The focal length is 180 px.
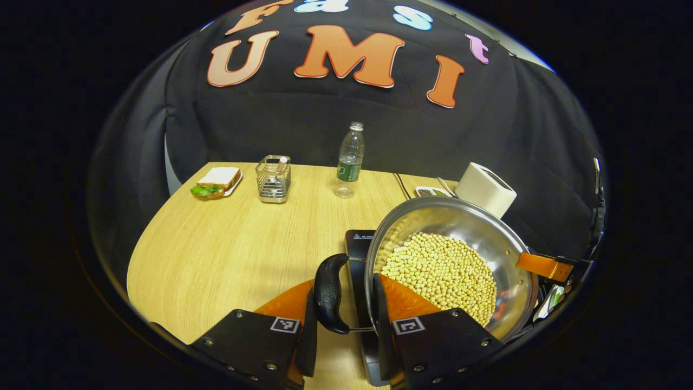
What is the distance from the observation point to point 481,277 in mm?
181

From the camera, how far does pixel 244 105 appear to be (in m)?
0.521

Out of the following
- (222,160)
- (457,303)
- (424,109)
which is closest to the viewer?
(457,303)

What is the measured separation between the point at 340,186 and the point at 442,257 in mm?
334

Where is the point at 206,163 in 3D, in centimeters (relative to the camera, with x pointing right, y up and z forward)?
(-73.0, 20.2, 66.8)

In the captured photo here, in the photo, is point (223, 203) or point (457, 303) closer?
point (457, 303)

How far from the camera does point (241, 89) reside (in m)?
0.464

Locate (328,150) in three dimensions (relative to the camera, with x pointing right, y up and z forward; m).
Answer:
(-0.074, 0.226, 0.702)

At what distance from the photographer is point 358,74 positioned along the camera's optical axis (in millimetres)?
483

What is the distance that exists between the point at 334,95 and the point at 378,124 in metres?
0.215

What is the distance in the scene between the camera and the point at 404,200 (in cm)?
52.1

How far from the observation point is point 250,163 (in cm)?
58.8

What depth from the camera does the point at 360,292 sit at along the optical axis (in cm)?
21.2

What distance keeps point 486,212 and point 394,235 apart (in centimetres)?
18.4

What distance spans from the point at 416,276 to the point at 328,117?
25.40 inches

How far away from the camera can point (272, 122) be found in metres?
0.597

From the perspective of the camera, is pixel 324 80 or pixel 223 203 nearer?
pixel 223 203

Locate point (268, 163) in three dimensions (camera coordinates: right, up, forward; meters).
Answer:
(-0.222, 0.113, 0.454)

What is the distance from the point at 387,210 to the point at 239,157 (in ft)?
2.292

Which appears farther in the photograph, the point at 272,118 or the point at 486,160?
the point at 486,160

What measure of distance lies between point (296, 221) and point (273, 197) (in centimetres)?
9.8

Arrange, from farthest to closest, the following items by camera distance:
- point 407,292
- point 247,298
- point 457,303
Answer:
1. point 247,298
2. point 457,303
3. point 407,292

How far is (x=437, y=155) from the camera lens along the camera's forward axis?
28.38 inches
